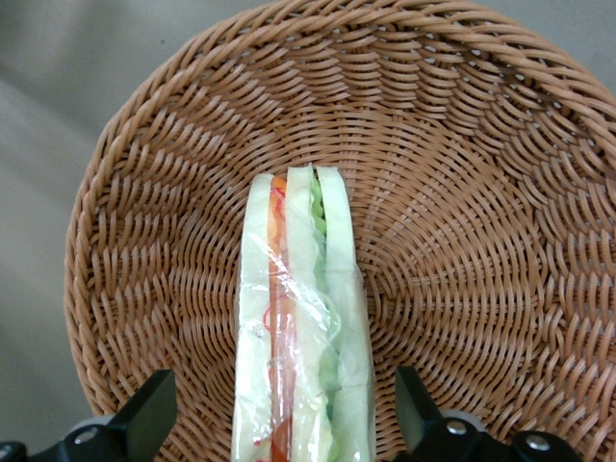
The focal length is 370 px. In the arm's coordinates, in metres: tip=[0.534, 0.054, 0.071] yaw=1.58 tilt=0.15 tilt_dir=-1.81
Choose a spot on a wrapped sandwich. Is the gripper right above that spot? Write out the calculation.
Wrapped sandwich: at (302, 327)
Spot straight below the gripper: (283, 356)
Error right in the picture ≈ 0.011 m
Error up in the picture ≈ 0.020 m
Picture right, in the arm's axes = (cos(yaw), sin(yaw)) = (cos(1.58), sin(1.58)) = (-0.009, 1.000)
Picture up, in the arm's axes = (-sin(yaw), cos(yaw)) = (-1.000, -0.009)
Move = error right · picture right + error up · picture up = 0.011 · (-0.009, 1.000) + 0.020 · (-1.000, -0.009) = (-0.020, 0.011) m
Goal = tip + move = (0.534, 0.054) + (-0.020, 0.011) = (0.514, 0.065) m
Length of the move = √((-0.020)² + 0.011²) = 0.023 m
Lined up (within 0.02 m)? 0.023 ≥ 0.02, so no
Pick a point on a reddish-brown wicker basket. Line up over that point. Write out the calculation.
Reddish-brown wicker basket: at (462, 192)
Spot straight below the gripper: (283, 356)
Error right in the picture ≈ 0.088 m
Error up in the picture ≈ 0.068 m
Picture right, in the arm's axes = (cos(yaw), sin(yaw)) = (cos(1.58), sin(1.58)) = (-0.009, 1.000)
Picture up, in the arm's axes = (-sin(yaw), cos(yaw)) = (-1.000, -0.009)
Move = error right · picture right + error up · picture up = 0.088 · (-0.009, 1.000) + 0.068 · (-1.000, -0.009) = (-0.069, 0.087) m
Goal = tip + move = (0.534, 0.054) + (-0.069, 0.087) = (0.465, 0.141) m
Length of the move = √((-0.069)² + 0.087²) = 0.111 m
Lined up before moving (within 0.02 m)? 0.111 ≥ 0.02, so no
